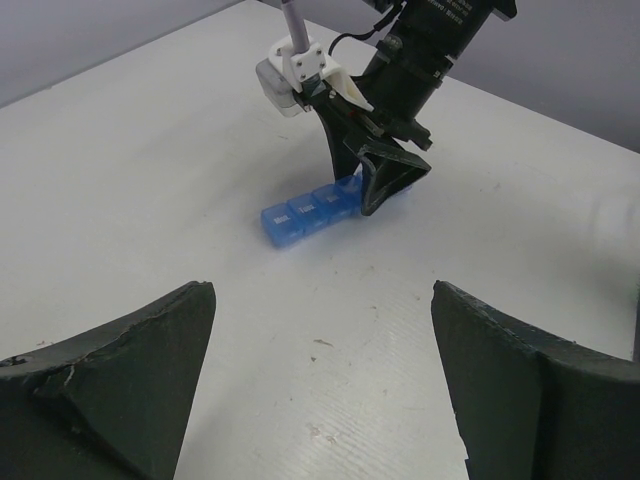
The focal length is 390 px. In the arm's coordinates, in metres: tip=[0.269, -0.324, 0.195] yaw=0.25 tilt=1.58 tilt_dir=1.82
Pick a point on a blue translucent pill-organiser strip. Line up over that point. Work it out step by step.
Blue translucent pill-organiser strip: at (292, 220)
Where the gripper would land: (297, 423)
Gap right in the picture ~ -0.014 m
Gap up in the picture ~ 0.171 m
Picture right, in the arm's axes = (cos(yaw), sin(yaw)) = (cos(0.25), sin(0.25)) = (0.969, 0.247)
Picture up, in the arm's axes = (-sin(yaw), cos(yaw)) = (-0.247, 0.969)
Move = gap right * picture right + gap up * picture up = -0.014 * (0.969, 0.247) + 0.171 * (-0.247, 0.969) = (-0.056, 0.162) m
New position = tip + move = (0.269, -0.324) + (-0.056, 0.162) = (0.213, -0.162) m
Length of the move = sqrt((-0.056)**2 + 0.162**2) = 0.171 m
Lined up already (within 0.02 m)? 0.171 >= 0.02, so no
